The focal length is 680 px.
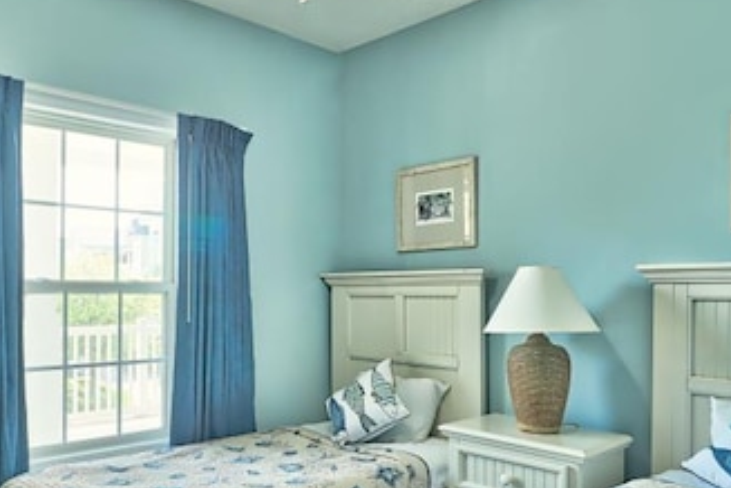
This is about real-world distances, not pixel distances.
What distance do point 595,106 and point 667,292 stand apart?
35.0 inches

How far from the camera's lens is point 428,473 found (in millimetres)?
2902

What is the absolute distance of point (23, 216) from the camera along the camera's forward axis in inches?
112

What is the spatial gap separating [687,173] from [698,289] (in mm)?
481

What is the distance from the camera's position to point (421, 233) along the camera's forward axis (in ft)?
12.2

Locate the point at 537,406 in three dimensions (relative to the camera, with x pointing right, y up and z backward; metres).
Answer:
(0.70, -0.67, -2.76)

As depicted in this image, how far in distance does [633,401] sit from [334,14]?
2399mm

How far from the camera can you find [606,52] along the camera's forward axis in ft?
10.0

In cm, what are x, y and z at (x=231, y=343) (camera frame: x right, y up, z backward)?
(-69, -52, -342)

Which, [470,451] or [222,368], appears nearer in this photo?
[470,451]

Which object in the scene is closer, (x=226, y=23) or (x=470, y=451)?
(x=470, y=451)

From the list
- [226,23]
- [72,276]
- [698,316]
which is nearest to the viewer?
[698,316]

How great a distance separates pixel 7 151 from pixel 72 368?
0.99 meters

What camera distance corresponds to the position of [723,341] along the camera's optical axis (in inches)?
99.5

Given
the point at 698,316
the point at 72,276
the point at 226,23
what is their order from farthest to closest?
1. the point at 226,23
2. the point at 72,276
3. the point at 698,316

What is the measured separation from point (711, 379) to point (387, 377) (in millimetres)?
1440

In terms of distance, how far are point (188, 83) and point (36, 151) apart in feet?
2.76

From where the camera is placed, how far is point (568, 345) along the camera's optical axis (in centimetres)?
307

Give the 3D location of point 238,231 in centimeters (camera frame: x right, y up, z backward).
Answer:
(-67, 6, -353)

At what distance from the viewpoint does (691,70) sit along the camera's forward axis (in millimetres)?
2794

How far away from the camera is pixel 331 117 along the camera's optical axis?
4.18m

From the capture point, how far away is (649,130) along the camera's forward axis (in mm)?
2896

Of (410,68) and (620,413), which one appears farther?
(410,68)
